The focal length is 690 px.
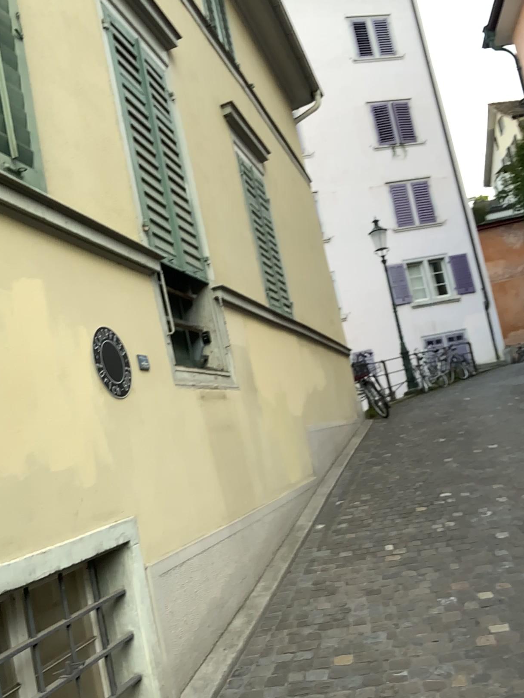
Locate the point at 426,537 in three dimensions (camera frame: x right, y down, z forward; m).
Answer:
(1.09, 1.25, 4.51)

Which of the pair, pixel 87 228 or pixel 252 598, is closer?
pixel 87 228

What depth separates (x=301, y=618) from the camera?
363cm

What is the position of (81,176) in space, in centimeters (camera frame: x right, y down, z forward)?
(-89, -85, 346)

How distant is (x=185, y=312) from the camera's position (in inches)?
185

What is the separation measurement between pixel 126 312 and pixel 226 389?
129 cm

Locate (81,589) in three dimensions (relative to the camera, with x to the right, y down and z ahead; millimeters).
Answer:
(-754, 1006, 2873)

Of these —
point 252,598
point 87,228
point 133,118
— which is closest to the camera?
point 87,228

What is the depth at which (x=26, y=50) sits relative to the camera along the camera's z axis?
318cm

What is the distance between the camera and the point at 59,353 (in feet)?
9.32

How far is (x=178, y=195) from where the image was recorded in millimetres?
5027

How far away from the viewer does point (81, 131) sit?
3.61 m

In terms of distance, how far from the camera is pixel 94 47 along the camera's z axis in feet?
13.2

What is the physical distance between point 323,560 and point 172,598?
1.59 m

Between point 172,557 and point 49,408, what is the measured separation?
1065 mm

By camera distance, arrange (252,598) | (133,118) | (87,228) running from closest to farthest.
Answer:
(87,228) → (252,598) → (133,118)

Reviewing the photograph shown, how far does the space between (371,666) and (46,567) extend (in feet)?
4.90

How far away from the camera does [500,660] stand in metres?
2.78

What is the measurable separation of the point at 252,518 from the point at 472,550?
55.3 inches

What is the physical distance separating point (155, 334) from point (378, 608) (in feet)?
6.21

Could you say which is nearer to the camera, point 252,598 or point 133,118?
point 252,598

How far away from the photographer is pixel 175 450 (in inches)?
145
